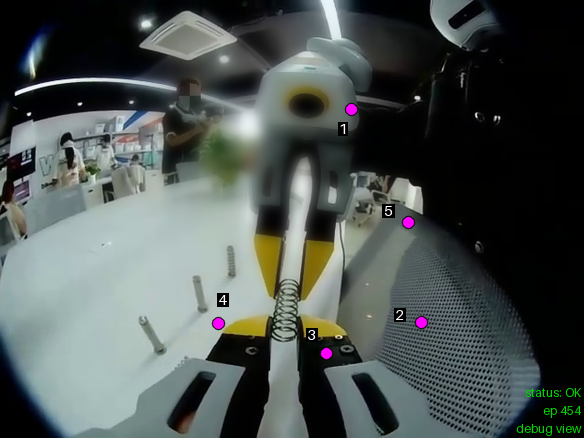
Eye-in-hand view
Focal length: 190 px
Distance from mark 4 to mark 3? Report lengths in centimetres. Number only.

21.0

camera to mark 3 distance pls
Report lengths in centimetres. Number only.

6.5

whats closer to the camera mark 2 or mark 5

mark 2

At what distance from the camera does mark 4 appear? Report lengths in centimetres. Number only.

22.5

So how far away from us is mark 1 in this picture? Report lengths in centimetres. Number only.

10.8

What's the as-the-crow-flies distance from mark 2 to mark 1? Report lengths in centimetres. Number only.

21.2

